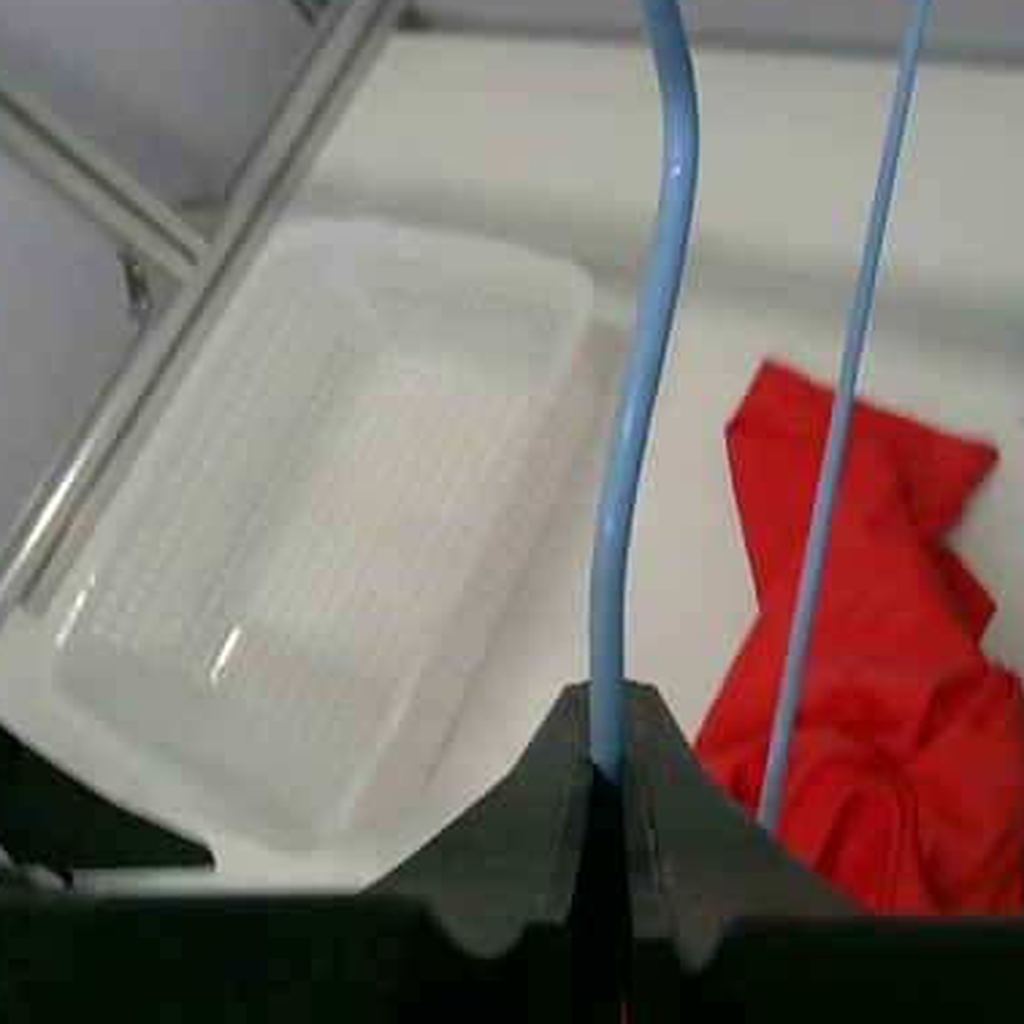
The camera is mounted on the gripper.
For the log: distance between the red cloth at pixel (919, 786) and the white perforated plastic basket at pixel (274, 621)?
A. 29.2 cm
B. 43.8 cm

B

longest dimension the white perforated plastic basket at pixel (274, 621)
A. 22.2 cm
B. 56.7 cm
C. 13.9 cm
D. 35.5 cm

D

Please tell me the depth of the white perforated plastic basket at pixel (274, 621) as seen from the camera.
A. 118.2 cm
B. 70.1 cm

B

